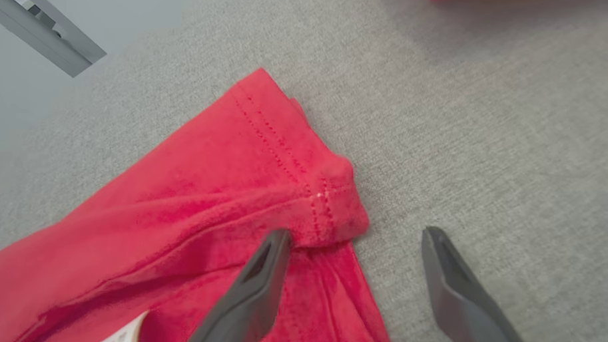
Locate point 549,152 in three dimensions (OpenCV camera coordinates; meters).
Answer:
(0.078, -0.006, 0.096)

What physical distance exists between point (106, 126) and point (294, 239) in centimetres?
17.3

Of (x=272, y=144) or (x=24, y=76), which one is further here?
(x=24, y=76)

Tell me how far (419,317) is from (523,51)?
107 mm

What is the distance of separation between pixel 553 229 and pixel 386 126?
67 mm

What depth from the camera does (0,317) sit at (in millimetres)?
129

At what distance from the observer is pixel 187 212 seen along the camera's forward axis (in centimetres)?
12.2

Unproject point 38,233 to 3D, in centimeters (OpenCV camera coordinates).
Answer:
(-10.8, 2.6, 14.6)

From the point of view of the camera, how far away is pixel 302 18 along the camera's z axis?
0.632 ft

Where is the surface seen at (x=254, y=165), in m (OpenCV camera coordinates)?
(-0.018, -0.002, 0.127)

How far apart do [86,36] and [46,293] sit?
1.924ft

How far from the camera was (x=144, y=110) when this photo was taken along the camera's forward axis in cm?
21.3

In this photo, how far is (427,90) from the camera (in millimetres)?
128

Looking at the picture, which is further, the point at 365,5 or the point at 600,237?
the point at 365,5

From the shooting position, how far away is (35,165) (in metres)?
0.244

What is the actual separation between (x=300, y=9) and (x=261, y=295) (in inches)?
6.76

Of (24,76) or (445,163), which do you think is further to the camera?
(24,76)

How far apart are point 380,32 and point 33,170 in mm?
237

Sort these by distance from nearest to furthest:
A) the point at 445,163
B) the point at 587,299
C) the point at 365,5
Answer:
the point at 587,299 → the point at 445,163 → the point at 365,5

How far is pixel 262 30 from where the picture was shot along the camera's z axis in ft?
0.672

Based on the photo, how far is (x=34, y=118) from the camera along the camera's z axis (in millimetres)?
306

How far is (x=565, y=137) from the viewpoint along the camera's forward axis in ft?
0.316

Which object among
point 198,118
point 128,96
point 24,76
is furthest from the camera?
point 24,76
